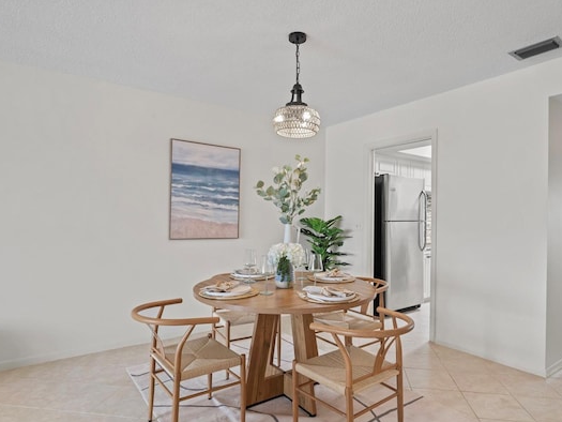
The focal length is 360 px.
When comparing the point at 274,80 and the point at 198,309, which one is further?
the point at 198,309

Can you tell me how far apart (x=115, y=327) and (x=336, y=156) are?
3172mm

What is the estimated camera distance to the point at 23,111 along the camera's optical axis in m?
3.06

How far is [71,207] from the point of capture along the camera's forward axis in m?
3.24

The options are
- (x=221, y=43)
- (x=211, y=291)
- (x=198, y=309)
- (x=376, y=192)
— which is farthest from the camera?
(x=376, y=192)

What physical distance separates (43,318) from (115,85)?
2149mm

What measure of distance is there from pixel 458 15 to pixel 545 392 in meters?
2.60

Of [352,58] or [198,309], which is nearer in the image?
[352,58]

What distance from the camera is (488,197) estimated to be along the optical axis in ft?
10.1

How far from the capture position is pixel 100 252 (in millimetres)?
3377

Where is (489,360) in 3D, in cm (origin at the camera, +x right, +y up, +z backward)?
(180, -129, -304)

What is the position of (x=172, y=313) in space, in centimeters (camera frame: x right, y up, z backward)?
(-111, -105, -375)

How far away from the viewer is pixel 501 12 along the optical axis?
212 cm

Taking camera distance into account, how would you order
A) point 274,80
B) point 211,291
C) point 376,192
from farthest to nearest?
1. point 376,192
2. point 274,80
3. point 211,291

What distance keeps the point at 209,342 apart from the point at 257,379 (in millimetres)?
395

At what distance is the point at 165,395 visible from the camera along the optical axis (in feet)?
8.08

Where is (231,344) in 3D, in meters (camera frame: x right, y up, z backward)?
(-0.47, -1.29, -3.50)

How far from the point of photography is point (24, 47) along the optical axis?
2.77 m

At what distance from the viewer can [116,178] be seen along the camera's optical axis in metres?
3.46

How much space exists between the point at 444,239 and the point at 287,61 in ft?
7.09

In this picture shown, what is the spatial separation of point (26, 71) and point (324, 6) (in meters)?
2.53

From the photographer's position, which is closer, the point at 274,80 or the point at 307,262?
the point at 307,262

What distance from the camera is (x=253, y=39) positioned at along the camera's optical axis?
252 cm
